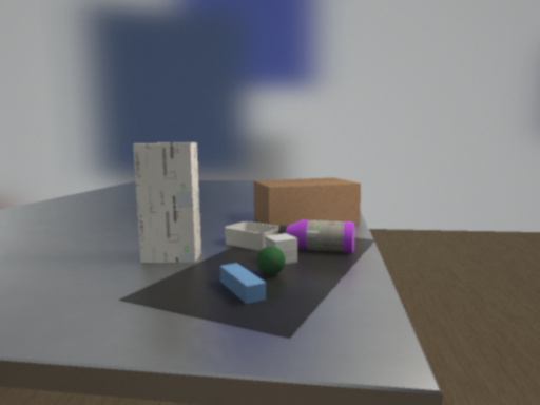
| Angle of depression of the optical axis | 9 deg |
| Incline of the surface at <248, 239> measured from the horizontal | 90 deg |
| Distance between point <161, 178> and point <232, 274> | 8 in |
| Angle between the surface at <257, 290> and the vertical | 0 deg |
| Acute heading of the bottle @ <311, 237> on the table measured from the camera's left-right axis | 16 deg |
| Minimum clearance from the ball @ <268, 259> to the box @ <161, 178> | 4 in |
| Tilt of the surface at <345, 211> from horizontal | 90 deg |
